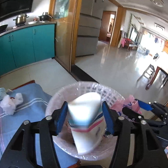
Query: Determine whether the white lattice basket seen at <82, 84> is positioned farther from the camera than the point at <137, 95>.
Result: No
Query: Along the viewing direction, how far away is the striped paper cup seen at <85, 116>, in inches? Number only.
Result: 3.7
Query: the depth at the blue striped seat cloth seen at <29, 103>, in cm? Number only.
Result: 25.1
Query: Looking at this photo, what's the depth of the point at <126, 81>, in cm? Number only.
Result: 129.0
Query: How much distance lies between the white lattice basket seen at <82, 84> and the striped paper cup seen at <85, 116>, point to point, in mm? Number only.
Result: 226
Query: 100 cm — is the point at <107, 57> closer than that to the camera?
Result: No
